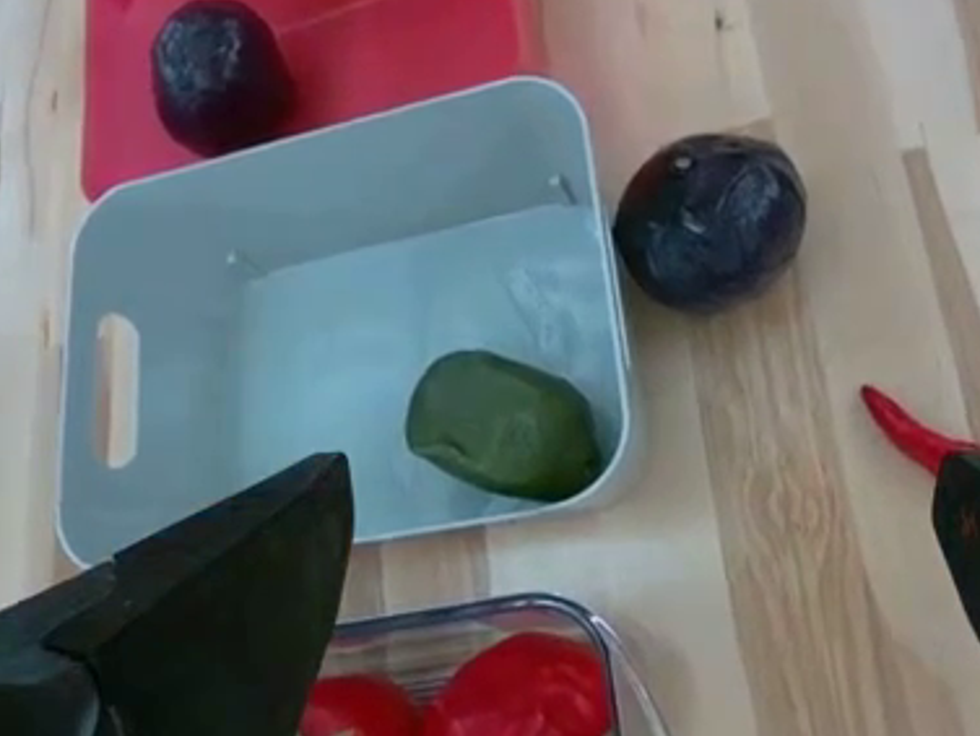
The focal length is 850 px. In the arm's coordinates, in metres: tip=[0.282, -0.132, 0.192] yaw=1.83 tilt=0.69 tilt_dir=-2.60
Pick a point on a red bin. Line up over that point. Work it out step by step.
Red bin: at (378, 3)
Spot straight below the gripper: (728, 575)
Error right in the image ≈ -0.146 m
Error up in the image ≈ 0.262 m
Image right, in the arm's axes = (cos(yaw), sin(yaw)) = (cos(1.83), sin(1.83)) = (-0.256, 0.967)
Image up, in the arm's axes = (-sin(yaw), cos(yaw)) = (-0.967, -0.256)
Move = error right × image right + error up × image up = -0.146 × (-0.256, 0.967) + 0.262 × (-0.967, -0.256) = (-0.216, -0.208) m
Target = tip + move = (0.282, -0.132) + (-0.216, -0.208) = (0.066, -0.340) m
Distance to move = √((-0.216)² + (-0.208)²) = 0.300 m
Lined up before moving (within 0.02 m)? 0.300 ≥ 0.02, so no
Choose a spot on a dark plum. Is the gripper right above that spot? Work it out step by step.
Dark plum: at (710, 217)
Spot straight below the gripper: (728, 575)
Error right in the image ≈ 0.005 m (measured parallel to the ground, though from here the point appears left of the landing spot)
Error up in the image ≈ 0.107 m
Image right, in the arm's axes = (cos(yaw), sin(yaw)) = (cos(1.83), sin(1.83)) = (-0.256, 0.967)
Image up, in the arm's axes = (-sin(yaw), cos(yaw)) = (-0.967, -0.256)
Move = error right × image right + error up × image up = 0.005 × (-0.256, 0.967) + 0.107 × (-0.967, -0.256) = (-0.105, -0.023) m
Target = tip + move = (0.282, -0.132) + (-0.105, -0.023) = (0.177, -0.155) m
Distance to move = √((-0.105)² + (-0.023)²) = 0.107 m
Lined up (within 0.02 m)? 0.107 ≥ 0.02, so no
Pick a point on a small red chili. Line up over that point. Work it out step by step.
Small red chili: at (908, 422)
Spot straight below the gripper: (728, 575)
Error right in the image ≈ 0.064 m
Error up in the image ≈ 0.048 m
Image right, in the arm's axes = (cos(yaw), sin(yaw)) = (cos(1.83), sin(1.83)) = (-0.256, 0.967)
Image up, in the arm's axes = (-sin(yaw), cos(yaw)) = (-0.967, -0.256)
Move = error right × image right + error up × image up = 0.064 × (-0.256, 0.967) + 0.048 × (-0.967, -0.256) = (-0.063, 0.050) m
Target = tip + move = (0.282, -0.132) + (-0.063, 0.050) = (0.219, -0.082) m
Distance to move = √((-0.063)² + 0.050²) = 0.080 m
Lined up before moving (within 0.02 m)? 0.080 ≥ 0.02, so no
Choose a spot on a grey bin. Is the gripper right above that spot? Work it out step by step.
Grey bin: at (118, 368)
Spot straight below the gripper: (728, 575)
Error right in the image ≈ -0.233 m
Error up in the image ≈ 0.081 m
Image right, in the arm's axes = (cos(yaw), sin(yaw)) = (cos(1.83), sin(1.83)) = (-0.256, 0.967)
Image up, in the arm's axes = (-sin(yaw), cos(yaw)) = (-0.967, -0.256)
Move = error right × image right + error up × image up = -0.233 × (-0.256, 0.967) + 0.081 × (-0.967, -0.256) = (-0.019, -0.246) m
Target = tip + move = (0.282, -0.132) + (-0.019, -0.246) = (0.263, -0.378) m
Distance to move = √((-0.019)² + (-0.246)²) = 0.247 m
Lined up (within 0.02 m)? 0.247 ≥ 0.02, so no
